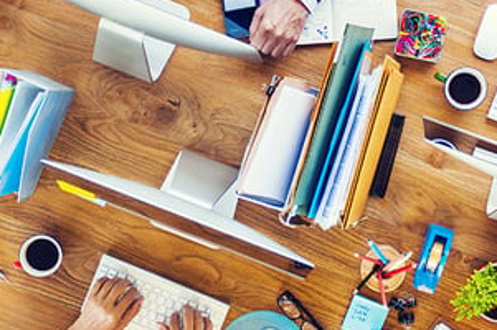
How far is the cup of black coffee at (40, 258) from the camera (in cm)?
163.2
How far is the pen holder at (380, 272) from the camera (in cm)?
164.2
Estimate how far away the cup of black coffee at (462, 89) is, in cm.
168.1
